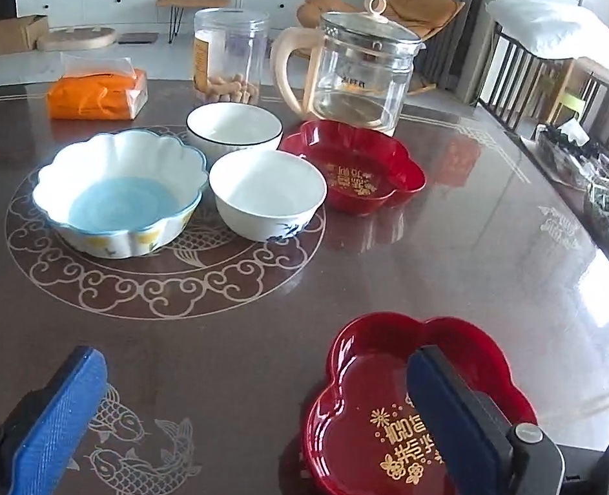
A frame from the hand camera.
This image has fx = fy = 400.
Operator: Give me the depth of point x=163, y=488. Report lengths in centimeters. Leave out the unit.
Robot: 21.0
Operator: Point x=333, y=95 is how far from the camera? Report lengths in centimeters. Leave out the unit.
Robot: 54.4
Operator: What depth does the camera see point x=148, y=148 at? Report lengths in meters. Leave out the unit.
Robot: 0.409
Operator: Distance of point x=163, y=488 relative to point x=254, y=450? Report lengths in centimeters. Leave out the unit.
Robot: 6.7
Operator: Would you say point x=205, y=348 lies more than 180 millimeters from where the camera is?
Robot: yes
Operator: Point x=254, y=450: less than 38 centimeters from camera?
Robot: yes
